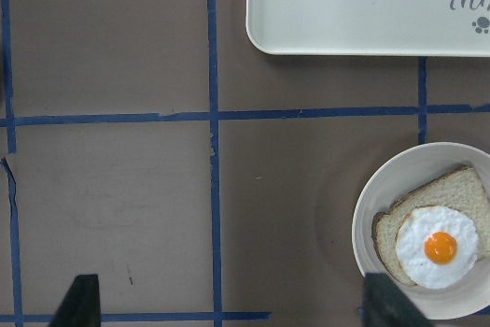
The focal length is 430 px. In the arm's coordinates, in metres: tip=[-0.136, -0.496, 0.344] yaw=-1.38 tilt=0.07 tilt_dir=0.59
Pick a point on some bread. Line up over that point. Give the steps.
Bread: at (457, 191)
Where the gripper would land: (213, 167)
Gap right in the picture ≈ 0.273 m
Gap up in the picture ≈ -0.025 m
Picture right, in the arm's axes = (cos(yaw), sin(yaw)) = (cos(-1.38), sin(-1.38)) = (0.190, -0.982)
Picture up, in the arm's axes = (-sin(yaw), cos(yaw)) = (0.982, 0.190)
Move = gap right × picture right + gap up × picture up = 0.273 × (0.190, -0.982) + (-0.025) × (0.982, 0.190) = (0.027, -0.273) m
Target = tip + move = (-0.136, -0.496) + (0.027, -0.273) = (-0.109, -0.769) m
Distance to move = √(0.027² + (-0.273)²) = 0.274 m
Lined up before the move (within 0.02 m)? 0.274 ≥ 0.02, so no
